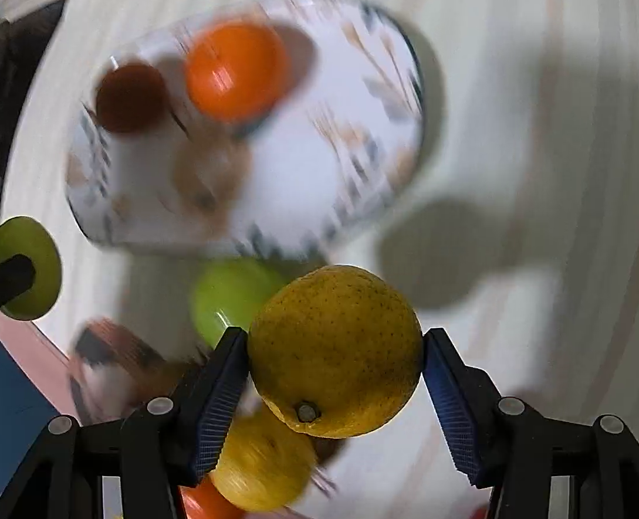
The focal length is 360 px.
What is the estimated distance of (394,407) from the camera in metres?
0.096

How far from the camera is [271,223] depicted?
192mm

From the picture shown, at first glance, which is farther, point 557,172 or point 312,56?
point 312,56

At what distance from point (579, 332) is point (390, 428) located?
117mm

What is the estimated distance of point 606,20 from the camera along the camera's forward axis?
13.6 cm

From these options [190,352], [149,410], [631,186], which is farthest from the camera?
[190,352]

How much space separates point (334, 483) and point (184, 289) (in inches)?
6.21

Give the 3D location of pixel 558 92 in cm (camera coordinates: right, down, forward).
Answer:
(13.1, -9.1, 15.3)

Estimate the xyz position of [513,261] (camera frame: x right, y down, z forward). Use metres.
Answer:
(0.098, 0.002, 0.166)

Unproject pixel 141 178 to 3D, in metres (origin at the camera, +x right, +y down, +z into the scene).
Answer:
(-0.125, -0.055, 0.230)

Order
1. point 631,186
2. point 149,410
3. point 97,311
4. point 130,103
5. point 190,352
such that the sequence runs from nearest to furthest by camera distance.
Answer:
point 149,410, point 631,186, point 130,103, point 190,352, point 97,311

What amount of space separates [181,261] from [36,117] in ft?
0.990

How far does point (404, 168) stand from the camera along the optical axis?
161 millimetres

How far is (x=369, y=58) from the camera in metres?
0.174

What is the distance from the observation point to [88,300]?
0.263 m

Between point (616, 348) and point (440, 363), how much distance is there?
0.143 metres

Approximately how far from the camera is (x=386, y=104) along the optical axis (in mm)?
173

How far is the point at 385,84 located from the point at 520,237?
0.345 ft

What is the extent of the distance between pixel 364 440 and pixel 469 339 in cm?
8.4

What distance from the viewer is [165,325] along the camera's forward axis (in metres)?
0.234

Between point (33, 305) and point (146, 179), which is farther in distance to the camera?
point (146, 179)

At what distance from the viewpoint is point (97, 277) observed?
0.258 meters
